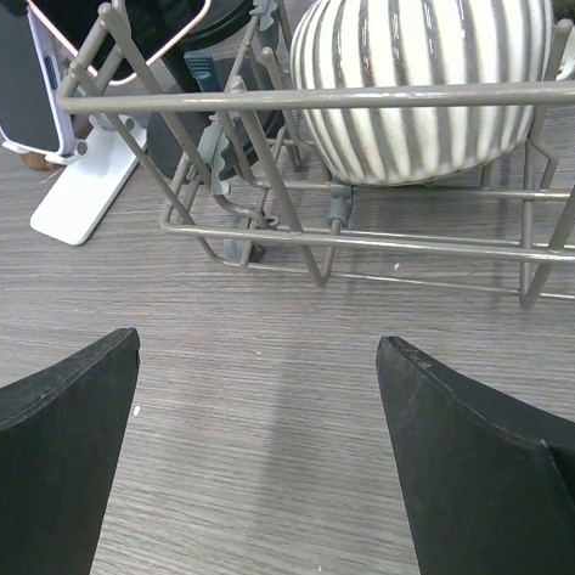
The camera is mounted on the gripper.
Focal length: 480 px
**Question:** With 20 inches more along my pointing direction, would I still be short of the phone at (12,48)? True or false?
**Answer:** false

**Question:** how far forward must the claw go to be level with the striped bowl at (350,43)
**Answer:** about 90 millimetres

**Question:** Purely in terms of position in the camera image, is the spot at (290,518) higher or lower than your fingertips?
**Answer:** lower

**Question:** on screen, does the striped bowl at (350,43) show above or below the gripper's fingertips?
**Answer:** above

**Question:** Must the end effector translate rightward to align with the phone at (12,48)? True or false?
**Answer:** false

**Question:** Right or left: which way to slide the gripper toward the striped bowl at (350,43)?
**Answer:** right

